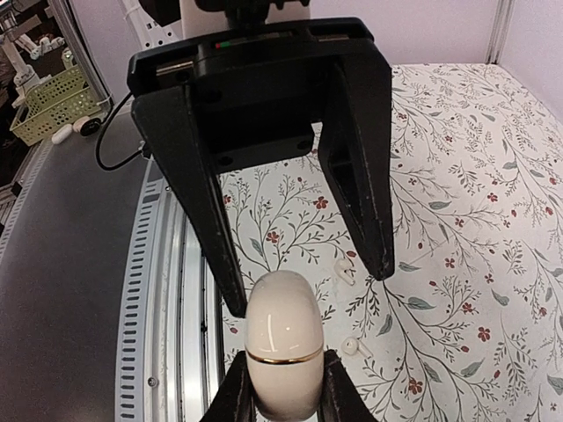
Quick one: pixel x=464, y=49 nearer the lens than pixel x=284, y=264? No.
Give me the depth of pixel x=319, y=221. 0.368 metres.
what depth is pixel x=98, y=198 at 0.448 metres.
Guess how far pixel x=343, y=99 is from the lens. 0.100 metres.
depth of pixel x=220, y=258 0.088 metres.
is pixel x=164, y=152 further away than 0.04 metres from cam Yes.
